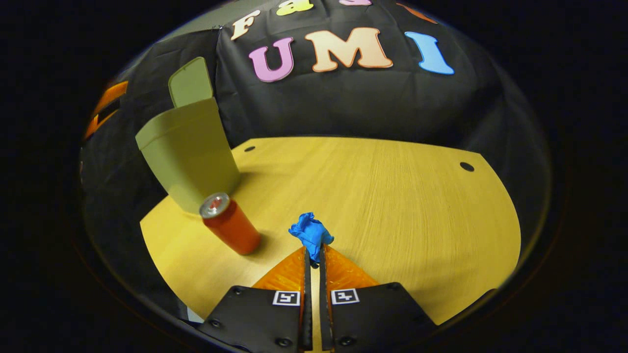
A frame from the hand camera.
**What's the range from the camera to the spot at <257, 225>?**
~29.3 centimetres

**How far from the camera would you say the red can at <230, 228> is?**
~19.5 centimetres

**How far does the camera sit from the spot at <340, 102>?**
~62.2 centimetres

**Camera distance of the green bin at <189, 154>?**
~24.4 centimetres

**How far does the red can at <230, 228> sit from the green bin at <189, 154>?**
~19.8 centimetres

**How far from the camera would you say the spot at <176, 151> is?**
~21.0 centimetres

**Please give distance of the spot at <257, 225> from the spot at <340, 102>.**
~67.2 centimetres

